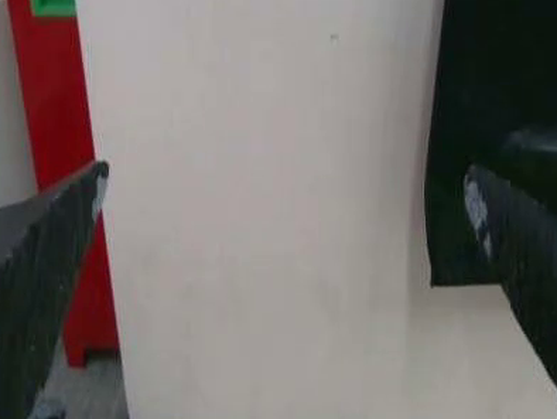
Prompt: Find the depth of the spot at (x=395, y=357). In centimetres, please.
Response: 61.5 cm or so.

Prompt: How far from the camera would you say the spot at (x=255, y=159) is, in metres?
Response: Depth: 0.524 m.

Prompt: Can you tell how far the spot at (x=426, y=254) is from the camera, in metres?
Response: It's 0.559 m away.

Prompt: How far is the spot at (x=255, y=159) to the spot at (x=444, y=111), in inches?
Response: I get 8.0 in.

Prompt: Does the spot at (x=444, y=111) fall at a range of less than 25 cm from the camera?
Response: no

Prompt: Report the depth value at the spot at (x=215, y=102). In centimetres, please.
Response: It's 50.0 cm away.

